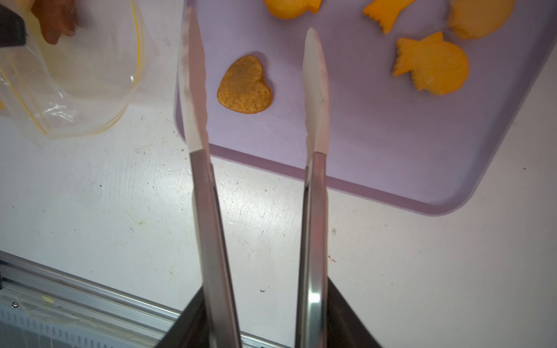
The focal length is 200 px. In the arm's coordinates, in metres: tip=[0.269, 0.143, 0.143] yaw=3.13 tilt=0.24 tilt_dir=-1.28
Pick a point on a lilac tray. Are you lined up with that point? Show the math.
Lilac tray: pixel (391, 168)
Going straight down, the gripper lands at: (280, 191)
Gap right in the image ≈ 0.119 m
Gap up in the image ≈ 0.028 m
Image right, in the arm's axes = (cos(yaw), sin(yaw)) = (cos(3.13), sin(3.13)) = (-1.000, 0.012)
Image up, in the arm's axes = (-sin(yaw), cos(yaw)) = (-0.012, -1.000)
Move = gap right · image right + gap up · image up = 0.119 · (-1.000, 0.012) + 0.028 · (-0.012, -1.000) = (-0.119, -0.027) m
Target = tip + move = (0.269, 0.143) + (-0.119, -0.027) = (0.150, 0.116) m
Distance to move = √((-0.119)² + (-0.027)²) = 0.122 m
Lined up (within 0.02 m)? 0.122 ≥ 0.02, so no
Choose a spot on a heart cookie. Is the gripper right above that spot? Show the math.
Heart cookie: pixel (244, 85)
Going straight down, the gripper lands at: (280, 191)
Gap right in the image ≈ -0.037 m
Gap up in the image ≈ 0.106 m
Image right, in the arm's axes = (cos(yaw), sin(yaw)) = (cos(3.13), sin(3.13)) = (-1.000, 0.012)
Image up, in the arm's axes = (-sin(yaw), cos(yaw)) = (-0.012, -1.000)
Move = gap right · image right + gap up · image up = -0.037 · (-1.000, 0.012) + 0.106 · (-0.012, -1.000) = (0.036, -0.106) m
Target = tip + move = (0.269, 0.143) + (0.036, -0.106) = (0.305, 0.037) m
Distance to move = √(0.036² + (-0.106)²) = 0.112 m
Lined up (within 0.02 m)? 0.112 ≥ 0.02, so no
